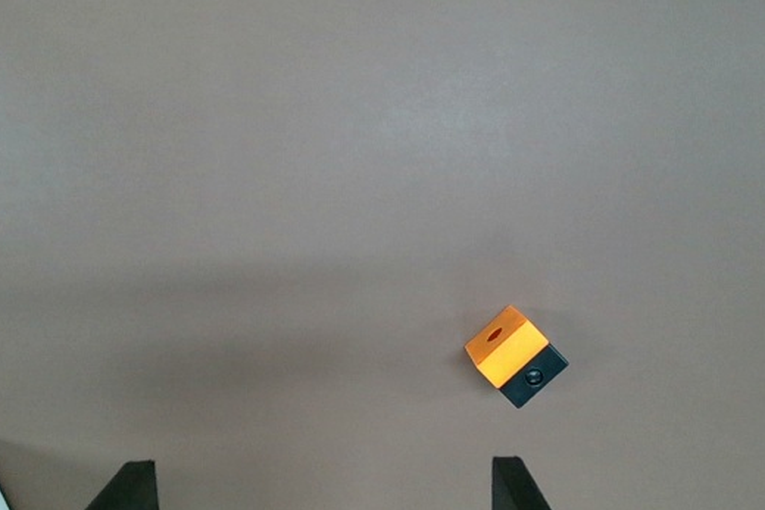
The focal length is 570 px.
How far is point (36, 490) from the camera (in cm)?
68.0
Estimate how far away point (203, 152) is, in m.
0.619
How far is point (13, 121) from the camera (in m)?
0.617
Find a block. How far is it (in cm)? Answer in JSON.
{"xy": [511, 352], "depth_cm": 57.0}
